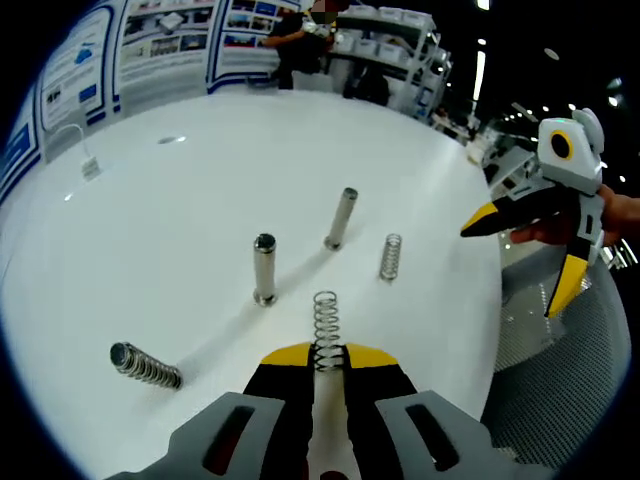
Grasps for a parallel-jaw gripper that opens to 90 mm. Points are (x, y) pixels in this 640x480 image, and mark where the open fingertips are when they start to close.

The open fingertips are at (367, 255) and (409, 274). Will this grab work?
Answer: Yes

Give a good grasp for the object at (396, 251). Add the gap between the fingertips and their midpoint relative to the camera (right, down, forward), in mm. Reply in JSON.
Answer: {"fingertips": [[371, 249], [407, 262]], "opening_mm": 38, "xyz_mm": [63, 11, 196]}

